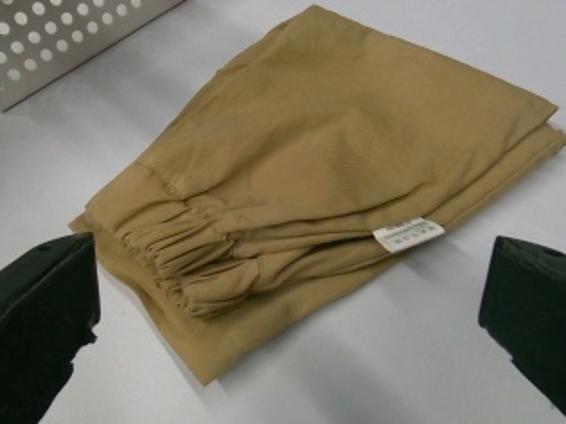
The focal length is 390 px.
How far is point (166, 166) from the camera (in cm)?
20.8
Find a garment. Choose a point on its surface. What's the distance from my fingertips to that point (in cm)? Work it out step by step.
Where the fingertips would meet: pixel (280, 238), depth ~ 11.2 cm
Garment: pixel (318, 162), depth ~ 20.1 cm
Ahead = object depth - fingertip depth = 20.1 - 11.2 = 8.9 cm
Right of the fingertips ~ 2.7 cm
Down from the fingertips ~ -3.4 cm
Total distance = sqrt(ahead**2 + right**2 + down**2) = sqrt(8.9**2 + 2.7**2 + (-3.4)**2) = 9.9 cm
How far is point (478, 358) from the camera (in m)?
0.16
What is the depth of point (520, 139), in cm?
19.3
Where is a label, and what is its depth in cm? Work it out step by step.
Pixel: (405, 234)
Opposite edges: (379, 243), (441, 226)
Size in pixels = sqrt((441 - 379)**2 + (243 - 226)**2) = 64 px
Actual size ~ 2.8 cm
Distance = focal length * actual size / size in pixels = 390 * 2.8 / 64 = 17.1 cm
